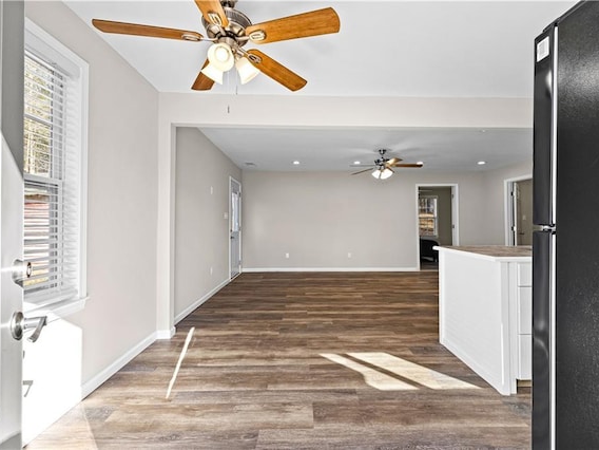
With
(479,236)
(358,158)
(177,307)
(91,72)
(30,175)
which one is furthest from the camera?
(479,236)

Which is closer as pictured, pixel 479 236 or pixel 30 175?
pixel 30 175

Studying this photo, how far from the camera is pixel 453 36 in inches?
87.5

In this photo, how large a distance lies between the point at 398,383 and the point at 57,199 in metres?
2.52

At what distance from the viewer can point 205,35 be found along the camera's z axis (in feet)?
7.53

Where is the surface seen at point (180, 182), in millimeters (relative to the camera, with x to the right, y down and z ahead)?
(-1415, -509, 3804)

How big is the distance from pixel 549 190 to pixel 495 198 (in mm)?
7574

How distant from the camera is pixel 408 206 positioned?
759 cm

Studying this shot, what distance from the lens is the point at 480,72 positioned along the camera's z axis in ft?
8.99

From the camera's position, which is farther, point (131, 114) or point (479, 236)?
point (479, 236)

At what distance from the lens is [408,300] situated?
460 centimetres

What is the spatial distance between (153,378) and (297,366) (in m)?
1.06

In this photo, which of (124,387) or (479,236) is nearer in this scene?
(124,387)

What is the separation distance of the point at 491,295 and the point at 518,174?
5.67 metres

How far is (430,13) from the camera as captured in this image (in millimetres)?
1979

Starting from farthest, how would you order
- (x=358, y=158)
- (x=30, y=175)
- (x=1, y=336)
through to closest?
(x=358, y=158), (x=30, y=175), (x=1, y=336)

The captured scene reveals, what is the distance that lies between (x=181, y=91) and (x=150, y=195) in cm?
109

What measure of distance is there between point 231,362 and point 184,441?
35.0 inches

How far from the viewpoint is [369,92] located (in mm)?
3121

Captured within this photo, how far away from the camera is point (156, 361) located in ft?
8.53

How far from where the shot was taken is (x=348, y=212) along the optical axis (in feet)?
25.1

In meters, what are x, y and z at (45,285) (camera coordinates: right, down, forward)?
(-1.49, 0.36, 1.89)

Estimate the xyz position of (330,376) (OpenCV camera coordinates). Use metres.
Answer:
(0.23, 1.11, 2.32)
